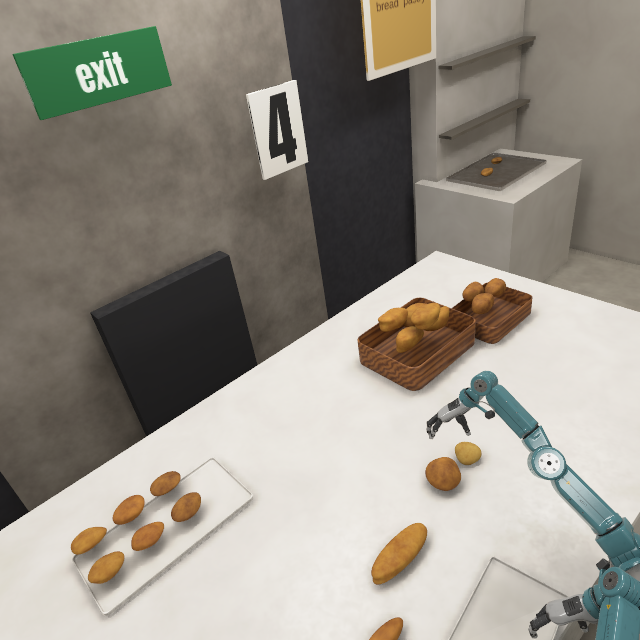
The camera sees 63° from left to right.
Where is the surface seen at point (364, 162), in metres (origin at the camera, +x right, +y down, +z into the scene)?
(0.342, -1.210, 4.011)

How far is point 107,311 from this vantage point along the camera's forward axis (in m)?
2.63

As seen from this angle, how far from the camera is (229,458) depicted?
220.6cm

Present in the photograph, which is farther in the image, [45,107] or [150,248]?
[150,248]

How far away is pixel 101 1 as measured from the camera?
2.22 m

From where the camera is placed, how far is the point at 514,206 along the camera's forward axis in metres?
3.78

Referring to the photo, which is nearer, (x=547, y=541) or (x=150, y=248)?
(x=547, y=541)

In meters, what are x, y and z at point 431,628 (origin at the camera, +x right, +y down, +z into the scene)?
(0.331, 0.914, 1.547)

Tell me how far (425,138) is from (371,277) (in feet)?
3.97

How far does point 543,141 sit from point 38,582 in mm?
4883

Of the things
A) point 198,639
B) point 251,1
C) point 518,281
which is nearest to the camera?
point 198,639

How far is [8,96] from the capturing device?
211.3 centimetres

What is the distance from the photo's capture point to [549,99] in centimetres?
451.2

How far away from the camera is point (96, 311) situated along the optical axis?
2649mm

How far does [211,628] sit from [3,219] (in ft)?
6.03

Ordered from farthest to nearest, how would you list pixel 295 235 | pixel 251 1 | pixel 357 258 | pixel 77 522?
pixel 357 258 > pixel 295 235 > pixel 251 1 > pixel 77 522

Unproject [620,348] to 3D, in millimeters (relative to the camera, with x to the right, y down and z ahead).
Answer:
(1408, 134, 2446)

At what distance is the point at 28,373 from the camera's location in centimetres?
254.3

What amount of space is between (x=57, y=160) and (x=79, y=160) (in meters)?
0.09

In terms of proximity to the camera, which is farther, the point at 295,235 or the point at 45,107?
the point at 295,235

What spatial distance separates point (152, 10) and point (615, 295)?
390.8 cm

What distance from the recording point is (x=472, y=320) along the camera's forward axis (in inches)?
101.37

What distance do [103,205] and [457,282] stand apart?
6.515 feet
